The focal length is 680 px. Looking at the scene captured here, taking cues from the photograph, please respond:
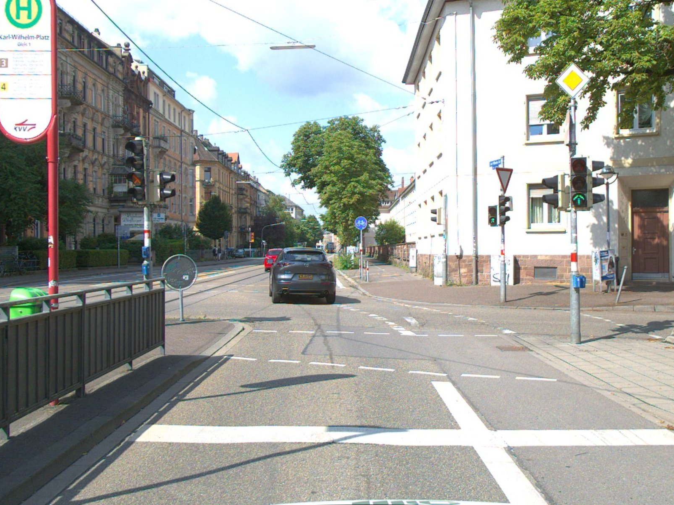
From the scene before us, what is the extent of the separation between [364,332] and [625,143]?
1431 cm

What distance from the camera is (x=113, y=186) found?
64.6 m

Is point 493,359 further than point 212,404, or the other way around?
point 493,359

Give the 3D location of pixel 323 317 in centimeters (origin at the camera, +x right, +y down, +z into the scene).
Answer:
(-30, 138, 1509)

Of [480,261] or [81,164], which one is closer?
[480,261]

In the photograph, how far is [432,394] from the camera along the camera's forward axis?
24.8 feet

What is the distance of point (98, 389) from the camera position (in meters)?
6.89

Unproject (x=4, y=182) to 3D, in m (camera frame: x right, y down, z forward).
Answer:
(-17.26, -3.45, 36.23)

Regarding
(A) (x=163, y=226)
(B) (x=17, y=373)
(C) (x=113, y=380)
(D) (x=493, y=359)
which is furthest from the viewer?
(A) (x=163, y=226)

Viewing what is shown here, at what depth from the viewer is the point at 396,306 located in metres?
18.3

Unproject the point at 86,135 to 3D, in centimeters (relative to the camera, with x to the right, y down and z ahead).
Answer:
(-2159, -963, 5977)

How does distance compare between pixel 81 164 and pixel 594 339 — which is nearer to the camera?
pixel 594 339

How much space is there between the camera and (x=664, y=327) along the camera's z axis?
12.9m

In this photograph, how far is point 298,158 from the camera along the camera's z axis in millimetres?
63362

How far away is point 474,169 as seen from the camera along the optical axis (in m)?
24.4

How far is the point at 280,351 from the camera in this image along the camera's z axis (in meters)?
10.3

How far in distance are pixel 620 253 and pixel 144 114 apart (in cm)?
6353

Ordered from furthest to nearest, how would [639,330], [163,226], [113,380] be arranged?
[163,226] → [639,330] → [113,380]

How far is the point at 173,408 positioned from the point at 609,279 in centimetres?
1704

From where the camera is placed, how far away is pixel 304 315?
50.5 feet

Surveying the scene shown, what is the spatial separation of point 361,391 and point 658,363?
438cm

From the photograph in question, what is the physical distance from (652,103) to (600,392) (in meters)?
13.9

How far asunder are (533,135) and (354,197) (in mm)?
29039
